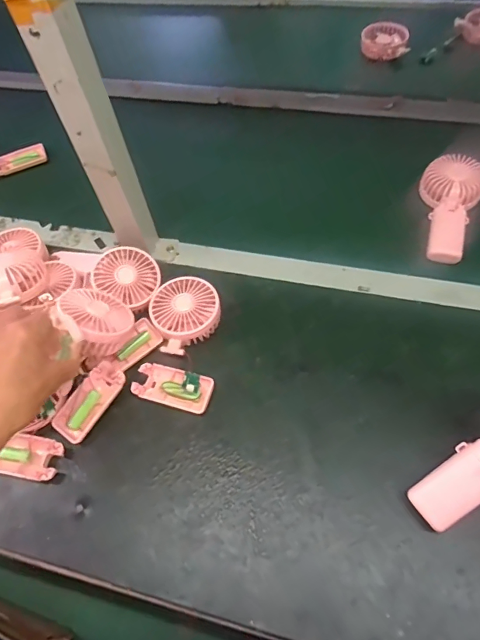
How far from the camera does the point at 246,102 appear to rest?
0.857 metres

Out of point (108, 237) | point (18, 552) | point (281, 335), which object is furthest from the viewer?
point (108, 237)

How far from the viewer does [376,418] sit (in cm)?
49.2

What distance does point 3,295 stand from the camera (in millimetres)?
525

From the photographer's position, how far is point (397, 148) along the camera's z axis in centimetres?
82.2

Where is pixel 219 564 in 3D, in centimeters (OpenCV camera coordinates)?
(-2.0, 23.9, 43.1)

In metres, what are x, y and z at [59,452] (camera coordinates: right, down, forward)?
(-0.204, 0.150, 0.495)

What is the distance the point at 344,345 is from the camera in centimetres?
54.6

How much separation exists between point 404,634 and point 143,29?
53.78 inches

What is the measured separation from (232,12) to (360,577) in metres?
1.207

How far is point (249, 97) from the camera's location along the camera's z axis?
850 millimetres

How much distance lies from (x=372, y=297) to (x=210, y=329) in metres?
0.216

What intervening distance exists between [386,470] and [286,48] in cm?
96.5

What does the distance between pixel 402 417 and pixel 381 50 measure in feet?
2.442

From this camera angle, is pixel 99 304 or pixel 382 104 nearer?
pixel 99 304

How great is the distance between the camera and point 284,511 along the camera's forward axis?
1.481 ft

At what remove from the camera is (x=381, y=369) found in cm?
52.7

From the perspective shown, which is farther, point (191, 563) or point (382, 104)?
point (382, 104)

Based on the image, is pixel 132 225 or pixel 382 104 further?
pixel 382 104

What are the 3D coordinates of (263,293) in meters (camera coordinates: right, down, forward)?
(0.031, -0.036, 0.596)

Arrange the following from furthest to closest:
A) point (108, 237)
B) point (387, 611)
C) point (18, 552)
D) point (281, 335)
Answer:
1. point (108, 237)
2. point (281, 335)
3. point (18, 552)
4. point (387, 611)

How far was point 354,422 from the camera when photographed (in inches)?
19.30

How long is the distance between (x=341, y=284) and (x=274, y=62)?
0.722m
